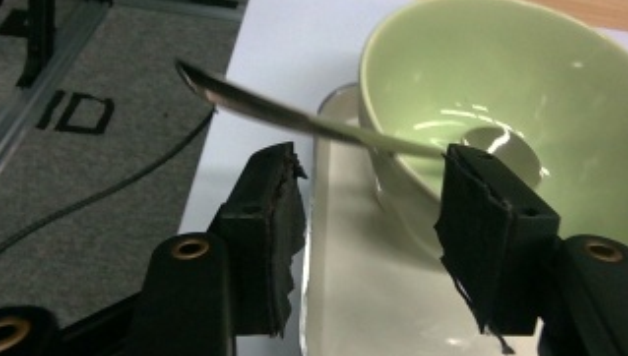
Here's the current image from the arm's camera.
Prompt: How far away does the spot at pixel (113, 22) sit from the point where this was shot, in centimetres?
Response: The camera is 114.4 centimetres from the spot at pixel (113, 22).

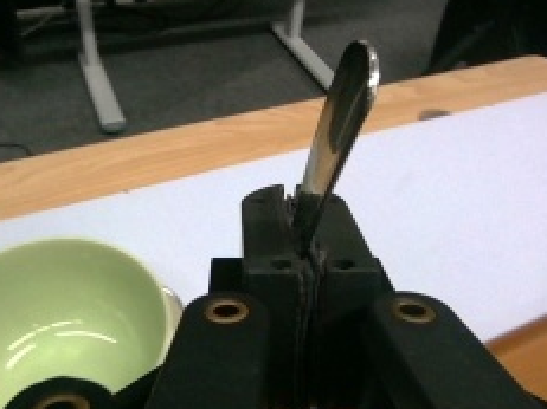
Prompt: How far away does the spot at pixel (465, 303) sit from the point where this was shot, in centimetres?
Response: The camera is 36.5 centimetres from the spot at pixel (465, 303).

